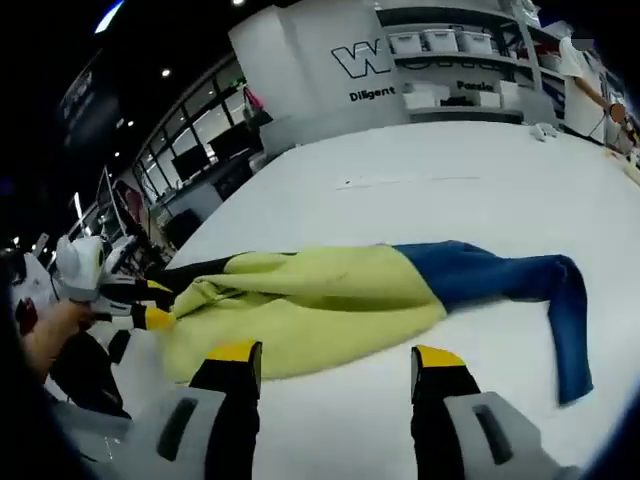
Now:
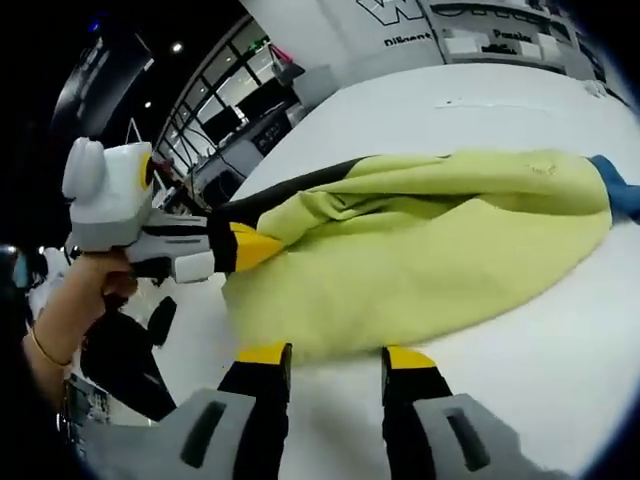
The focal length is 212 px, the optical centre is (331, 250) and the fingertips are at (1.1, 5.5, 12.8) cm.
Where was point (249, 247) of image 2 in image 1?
[152, 318]
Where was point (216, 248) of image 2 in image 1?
[134, 315]
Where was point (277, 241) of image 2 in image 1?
[172, 314]
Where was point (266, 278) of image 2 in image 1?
[176, 332]
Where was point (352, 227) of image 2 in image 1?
[224, 305]
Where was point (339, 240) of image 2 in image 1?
[216, 313]
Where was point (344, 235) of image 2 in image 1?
[218, 309]
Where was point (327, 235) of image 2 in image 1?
[210, 307]
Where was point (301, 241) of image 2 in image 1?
[195, 310]
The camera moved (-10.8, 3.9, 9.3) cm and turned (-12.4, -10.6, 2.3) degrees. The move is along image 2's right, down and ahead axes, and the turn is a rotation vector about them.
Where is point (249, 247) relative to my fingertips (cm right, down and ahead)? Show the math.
Same point in image 1: (152, 318)
Lens distortion: too large to triangulate
Estimated depth ~ 16.6 cm
Right of the camera ~ -6.8 cm
Down from the camera ~ -0.2 cm
From the fingertips = (right, down, depth) - fingertips = (-6.8, -0.2, 16.6) - (1.1, 5.5, 12.8) = (-7.9, -5.7, 3.8) cm
Is that point where the fingertips would close? no
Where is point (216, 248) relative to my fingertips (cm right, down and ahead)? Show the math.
Same point in image 1: (134, 315)
Lens distortion: too large to triangulate
Estimated depth ~ 14.9 cm
Right of the camera ~ -9.0 cm
Down from the camera ~ -0.1 cm
From the fingertips = (right, down, depth) - fingertips = (-9.0, -0.1, 14.9) - (1.1, 5.5, 12.8) = (-10.1, -5.6, 2.1) cm
Is that point where the fingertips would close? no
